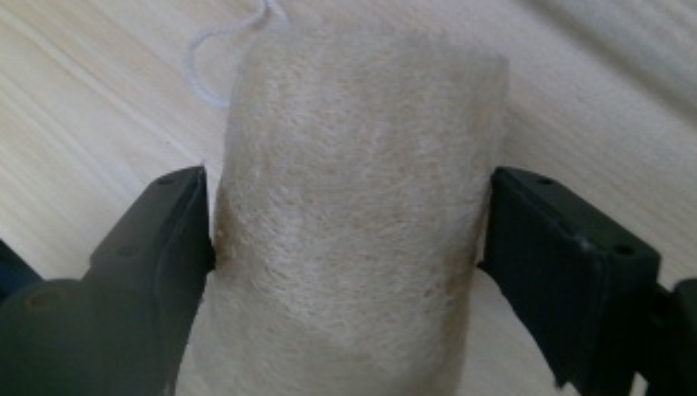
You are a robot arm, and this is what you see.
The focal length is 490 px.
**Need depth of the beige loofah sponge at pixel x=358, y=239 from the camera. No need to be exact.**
about 3 in

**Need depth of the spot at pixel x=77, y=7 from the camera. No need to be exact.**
about 6 in

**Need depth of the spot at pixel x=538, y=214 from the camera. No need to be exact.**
about 3 in

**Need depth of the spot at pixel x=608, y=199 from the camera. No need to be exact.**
about 5 in

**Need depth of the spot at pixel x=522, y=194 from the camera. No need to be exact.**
about 4 in

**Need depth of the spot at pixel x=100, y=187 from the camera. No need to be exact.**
about 7 in

